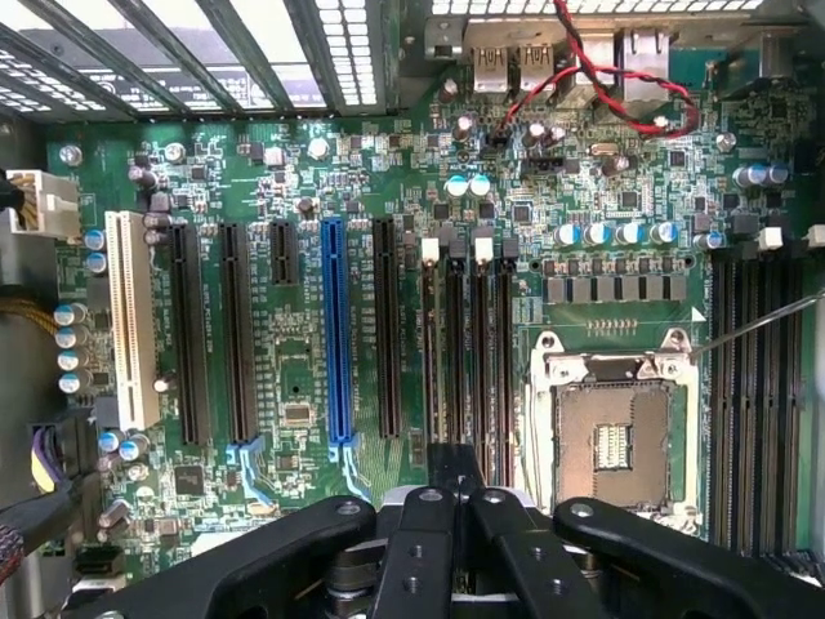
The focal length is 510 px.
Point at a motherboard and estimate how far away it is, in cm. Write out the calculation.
Position in the image: (304, 302)
Edge pixels: (58, 338), (721, 292)
Size in the image = √((721 − 58)² + (338 − 292)²) = 665 px
Actual size ≈ 27.5 cm
Depth = focal length × actual size / size in the image = 510 × 27.5 / 665 = 21.1 cm
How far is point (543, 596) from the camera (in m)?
0.07
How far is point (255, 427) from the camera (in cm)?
21.3
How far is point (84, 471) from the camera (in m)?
0.20
